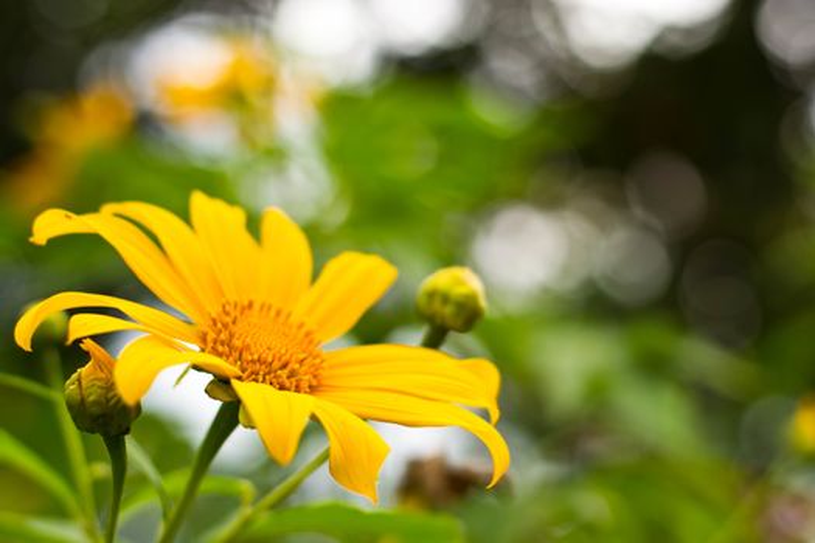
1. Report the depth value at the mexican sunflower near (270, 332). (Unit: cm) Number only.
38.3
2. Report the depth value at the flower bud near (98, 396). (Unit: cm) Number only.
33.9
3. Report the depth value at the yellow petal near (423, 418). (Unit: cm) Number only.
34.1
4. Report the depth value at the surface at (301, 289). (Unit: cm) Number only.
40.4
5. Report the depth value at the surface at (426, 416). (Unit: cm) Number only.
34.2
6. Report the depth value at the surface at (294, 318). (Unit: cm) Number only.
39.8
